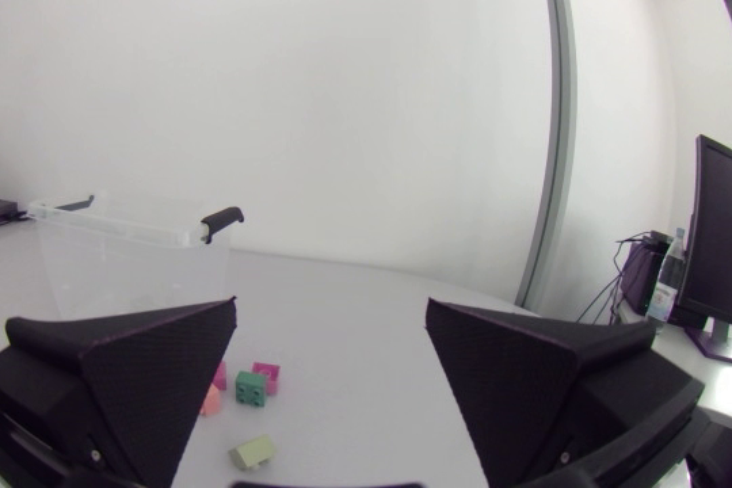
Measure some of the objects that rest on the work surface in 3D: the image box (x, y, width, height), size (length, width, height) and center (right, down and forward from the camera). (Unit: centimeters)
- light green toy block: [229, 435, 46, 35]; [3.4, 2.0, 3.5]; [-8.6, 18.1, 19.5] cm
- teal toy block: [236, 371, 31, 36]; [2.9, 1.8, 3.1]; [-11.6, 15.7, 27.9] cm

